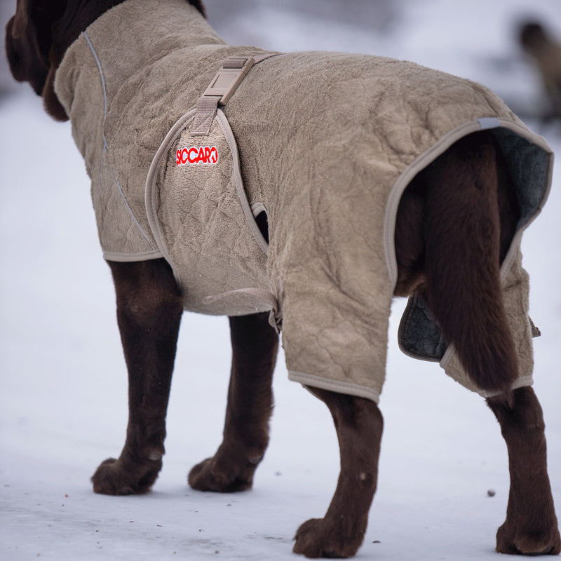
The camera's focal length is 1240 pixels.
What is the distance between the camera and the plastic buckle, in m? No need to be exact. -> Maybe 1.6 meters.
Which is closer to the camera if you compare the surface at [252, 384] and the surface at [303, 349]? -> The surface at [303, 349], by the look of it.
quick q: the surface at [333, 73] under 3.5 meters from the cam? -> yep
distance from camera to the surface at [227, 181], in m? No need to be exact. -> The surface at [227, 181] sits about 1.5 meters away.
